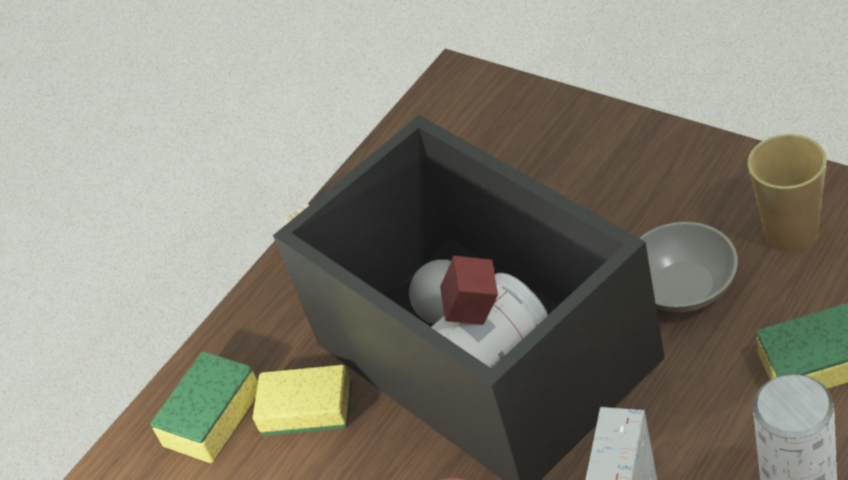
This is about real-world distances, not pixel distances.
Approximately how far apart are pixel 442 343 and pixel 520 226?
0.213 meters

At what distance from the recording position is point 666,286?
5.170 ft

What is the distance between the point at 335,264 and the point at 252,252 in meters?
1.276

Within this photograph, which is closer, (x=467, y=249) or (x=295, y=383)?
(x=295, y=383)

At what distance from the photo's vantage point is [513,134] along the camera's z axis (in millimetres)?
1780

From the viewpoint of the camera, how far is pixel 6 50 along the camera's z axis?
3.283m

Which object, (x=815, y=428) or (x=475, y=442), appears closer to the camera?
(x=815, y=428)

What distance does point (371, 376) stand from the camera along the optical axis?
5.123ft

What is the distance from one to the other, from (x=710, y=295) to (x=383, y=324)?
0.344m

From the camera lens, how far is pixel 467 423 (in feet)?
4.712

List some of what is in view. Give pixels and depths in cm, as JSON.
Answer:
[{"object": "bowl", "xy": [689, 265], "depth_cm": 158.8}, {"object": "block", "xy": [468, 290], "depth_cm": 144.8}]

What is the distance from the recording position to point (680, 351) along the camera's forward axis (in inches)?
59.93

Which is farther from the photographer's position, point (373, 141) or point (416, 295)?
point (373, 141)

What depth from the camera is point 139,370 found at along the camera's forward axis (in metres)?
2.589

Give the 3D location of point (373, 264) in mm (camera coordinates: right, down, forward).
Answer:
(-52, 25, 1612)

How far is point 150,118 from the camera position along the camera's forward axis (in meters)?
3.028

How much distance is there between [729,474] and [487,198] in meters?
0.359

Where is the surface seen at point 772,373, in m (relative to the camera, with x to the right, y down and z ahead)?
(0.324, 0.124, 1.455)
